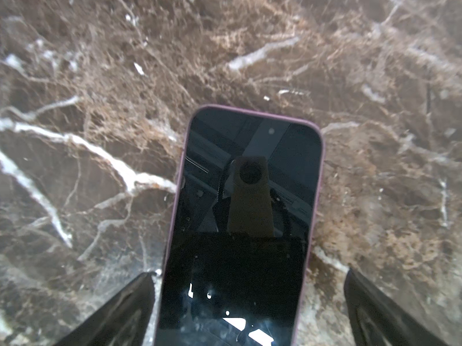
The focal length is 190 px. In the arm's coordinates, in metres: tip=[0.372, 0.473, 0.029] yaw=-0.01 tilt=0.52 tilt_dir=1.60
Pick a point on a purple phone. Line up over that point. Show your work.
Purple phone: at (236, 257)
Going straight down, the gripper lands at: (248, 271)
Error right in the image ≈ -0.006 m
Error up in the image ≈ 0.007 m
Image right, in the arm's axes = (cos(yaw), sin(yaw)) = (cos(-0.01), sin(-0.01)) = (1.000, -0.010)
Image up, in the arm's axes = (-sin(yaw), cos(yaw)) = (0.010, 1.000)
Move = error right × image right + error up × image up = -0.006 × (1.000, -0.010) + 0.007 × (0.010, 1.000) = (-0.006, 0.007) m
New position = tip + move = (0.372, 0.473) + (-0.006, 0.007) = (0.366, 0.480) m
Length of the move = √((-0.006)² + 0.007²) = 0.009 m
Lined up before moving (within 0.02 m)? 0.009 < 0.02, so yes
